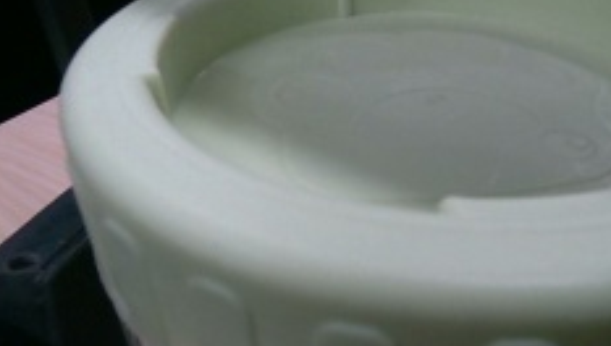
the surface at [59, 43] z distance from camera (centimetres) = 15.9
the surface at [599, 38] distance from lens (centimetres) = 8.8
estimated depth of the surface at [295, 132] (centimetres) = 8.0
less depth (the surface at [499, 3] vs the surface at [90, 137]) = surface at [90, 137]
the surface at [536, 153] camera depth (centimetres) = 7.4
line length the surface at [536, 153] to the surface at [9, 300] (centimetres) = 6.7
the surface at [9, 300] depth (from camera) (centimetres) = 6.9
